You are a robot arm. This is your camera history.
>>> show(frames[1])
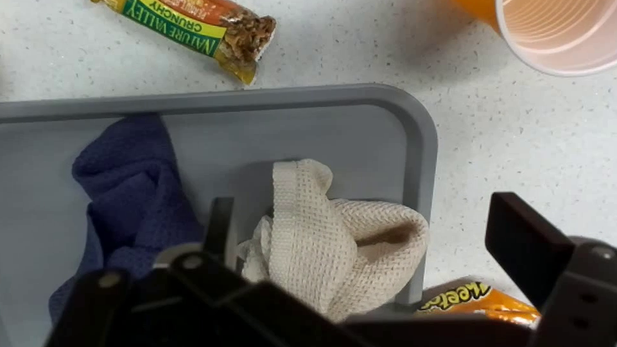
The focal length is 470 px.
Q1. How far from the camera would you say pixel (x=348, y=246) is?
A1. Around 14.4 inches.

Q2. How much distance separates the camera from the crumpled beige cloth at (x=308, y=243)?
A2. Around 14.4 inches.

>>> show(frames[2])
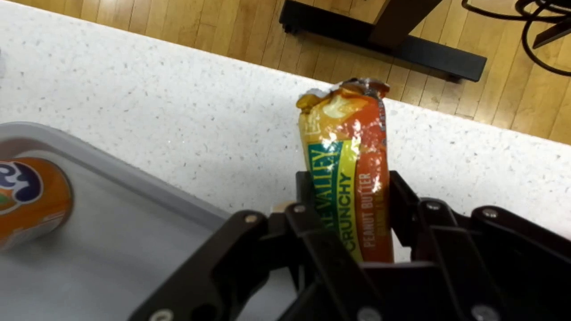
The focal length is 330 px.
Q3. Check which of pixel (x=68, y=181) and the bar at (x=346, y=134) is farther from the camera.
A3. Pixel (x=68, y=181).

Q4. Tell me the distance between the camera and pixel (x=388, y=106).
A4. Around 8.7 inches.

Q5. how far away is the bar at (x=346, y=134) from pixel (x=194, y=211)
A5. Around 5.1 inches.

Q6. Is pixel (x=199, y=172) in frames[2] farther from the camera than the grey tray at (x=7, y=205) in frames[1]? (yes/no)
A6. No.

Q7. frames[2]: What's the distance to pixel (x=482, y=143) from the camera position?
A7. Around 8.5 inches.

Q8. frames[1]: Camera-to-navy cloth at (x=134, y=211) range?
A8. Around 13.8 inches.

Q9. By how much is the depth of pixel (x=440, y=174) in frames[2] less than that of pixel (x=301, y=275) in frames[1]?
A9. 5.7 inches.

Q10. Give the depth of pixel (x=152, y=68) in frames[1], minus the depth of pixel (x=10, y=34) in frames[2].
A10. 4.3 inches.

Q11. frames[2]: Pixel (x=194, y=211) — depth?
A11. Around 8.9 inches.

